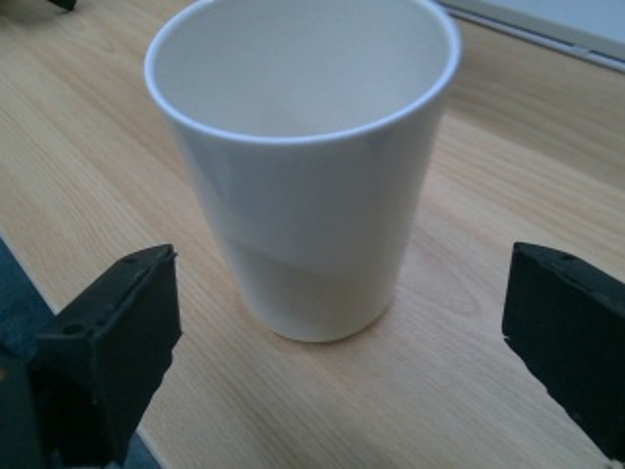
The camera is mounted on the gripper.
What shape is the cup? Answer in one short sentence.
It is round and tapers from a wide rim to a narrower base.
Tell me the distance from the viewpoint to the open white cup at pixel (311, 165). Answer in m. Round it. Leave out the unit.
0.09
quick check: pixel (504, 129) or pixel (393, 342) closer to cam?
pixel (393, 342)
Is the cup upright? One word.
Yes
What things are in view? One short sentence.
A white cup stands on a wood-grain surface between two black gripper jaws, with part of a pale object at the top right and something dark blue at the lower left.
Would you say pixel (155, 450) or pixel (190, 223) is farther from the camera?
pixel (190, 223)
